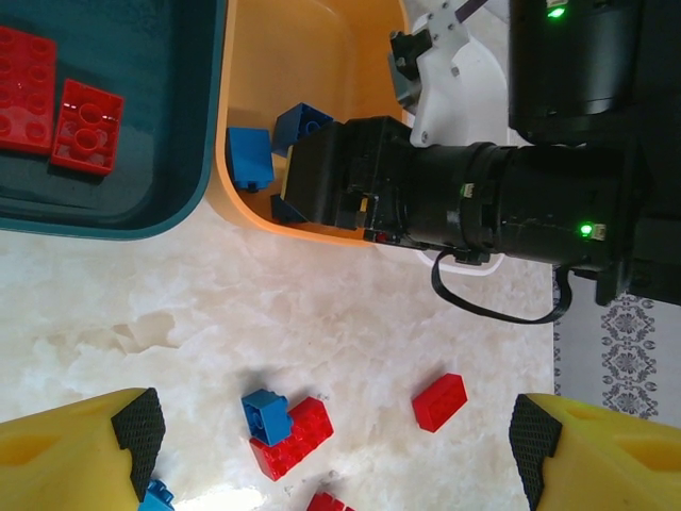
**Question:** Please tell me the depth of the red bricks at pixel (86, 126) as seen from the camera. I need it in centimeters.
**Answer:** I'd estimate 25 centimeters.

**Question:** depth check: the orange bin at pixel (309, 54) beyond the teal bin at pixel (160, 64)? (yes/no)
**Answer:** Yes.

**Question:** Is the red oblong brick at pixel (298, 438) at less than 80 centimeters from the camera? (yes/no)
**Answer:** Yes.

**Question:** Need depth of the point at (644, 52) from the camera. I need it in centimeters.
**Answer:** 15 centimeters from the camera.

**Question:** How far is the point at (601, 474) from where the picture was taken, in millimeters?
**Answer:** Depth: 64 millimeters.

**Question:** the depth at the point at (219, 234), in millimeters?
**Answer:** Approximately 322 millimeters.

